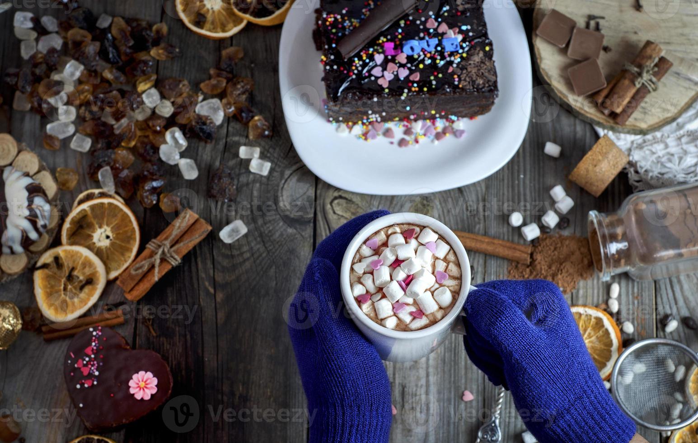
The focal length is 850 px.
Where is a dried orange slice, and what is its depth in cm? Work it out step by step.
Position in the image: (104, 233)
Endpoints: (74, 209), (134, 256)
Apparent size = √((134 - 74)² + (256 - 209)²) = 76 px
Actual size ≈ 6.4 cm
Distance from the camera = focal length × actual size / apparent size = 850 × 6.4 / 76 = 71.6 cm
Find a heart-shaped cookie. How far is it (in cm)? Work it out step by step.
Position in the image: (114, 379)
Endpoints: (66, 354), (161, 403)
Apparent size = √((161 - 66)² + (403 - 354)²) = 107 px
Actual size ≈ 8.3 cm
Distance from the camera = focal length × actual size / apparent size = 850 × 8.3 / 107 = 65.9 cm
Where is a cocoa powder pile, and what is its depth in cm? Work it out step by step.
Position in the image: (557, 262)
Endpoints: (509, 269), (590, 256)
Apparent size = √((590 - 509)² + (269 - 256)²) = 82 px
Actual size ≈ 6.8 cm
Distance from the camera = focal length × actual size / apparent size = 850 × 6.8 / 82 = 70.5 cm
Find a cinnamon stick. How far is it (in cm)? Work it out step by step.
Position in the image: (166, 265)
Endpoints: (128, 299), (207, 223)
Apparent size = √((207 - 128)² + (299 - 223)²) = 110 px
Actual size ≈ 9.0 cm
Distance from the camera = focal length × actual size / apparent size = 850 × 9.0 / 110 = 69.5 cm
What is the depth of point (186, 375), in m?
0.69
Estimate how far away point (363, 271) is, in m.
0.52
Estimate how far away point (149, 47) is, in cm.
74.1
